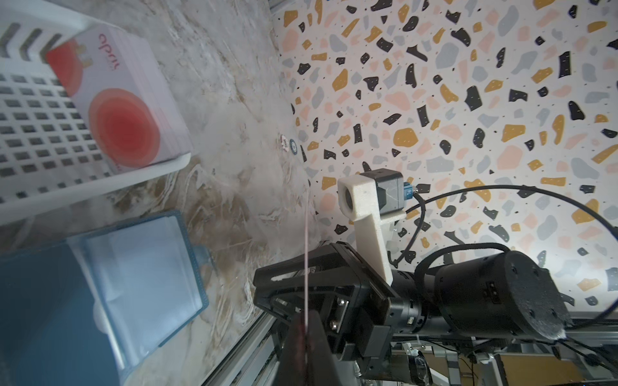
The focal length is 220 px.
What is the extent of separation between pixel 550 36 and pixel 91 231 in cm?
91.3

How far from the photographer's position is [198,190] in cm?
25.9

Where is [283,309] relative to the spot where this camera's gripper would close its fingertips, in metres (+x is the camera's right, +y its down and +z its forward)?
(-0.017, 0.030, 0.083)

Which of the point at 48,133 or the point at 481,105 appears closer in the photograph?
the point at 48,133

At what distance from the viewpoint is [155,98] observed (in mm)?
165

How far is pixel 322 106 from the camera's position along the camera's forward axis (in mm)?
690

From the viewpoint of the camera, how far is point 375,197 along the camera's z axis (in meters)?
0.172

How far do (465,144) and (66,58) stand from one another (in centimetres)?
75.8

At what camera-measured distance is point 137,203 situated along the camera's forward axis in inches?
7.66

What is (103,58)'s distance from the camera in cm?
15.0

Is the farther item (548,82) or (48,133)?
(548,82)

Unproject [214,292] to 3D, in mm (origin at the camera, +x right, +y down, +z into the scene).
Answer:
(-107, 97, 254)

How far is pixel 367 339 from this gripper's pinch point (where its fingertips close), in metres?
0.094

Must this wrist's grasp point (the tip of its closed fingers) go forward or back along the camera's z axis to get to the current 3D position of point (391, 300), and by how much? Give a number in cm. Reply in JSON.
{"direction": "forward", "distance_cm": 6.6}

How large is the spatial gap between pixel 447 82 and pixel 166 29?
2.146 ft

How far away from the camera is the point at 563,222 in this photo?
558mm

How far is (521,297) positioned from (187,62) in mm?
404

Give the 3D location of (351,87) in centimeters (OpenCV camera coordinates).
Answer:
(13.9, -33.1, 66.0)

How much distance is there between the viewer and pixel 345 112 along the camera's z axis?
0.674 m

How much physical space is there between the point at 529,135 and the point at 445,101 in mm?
217

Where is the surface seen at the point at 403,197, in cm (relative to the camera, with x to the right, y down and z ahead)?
(8.1, -0.4, 17.9)

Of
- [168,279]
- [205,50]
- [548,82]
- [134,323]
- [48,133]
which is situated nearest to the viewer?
[48,133]

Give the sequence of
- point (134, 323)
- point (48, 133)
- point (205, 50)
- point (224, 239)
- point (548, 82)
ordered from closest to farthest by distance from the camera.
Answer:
point (48, 133)
point (134, 323)
point (224, 239)
point (205, 50)
point (548, 82)

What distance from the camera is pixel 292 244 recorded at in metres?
0.467

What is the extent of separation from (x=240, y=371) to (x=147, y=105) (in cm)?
28.6

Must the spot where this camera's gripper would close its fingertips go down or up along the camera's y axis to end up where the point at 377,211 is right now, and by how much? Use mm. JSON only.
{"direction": "up", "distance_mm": 44}

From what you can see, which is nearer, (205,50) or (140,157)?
(140,157)
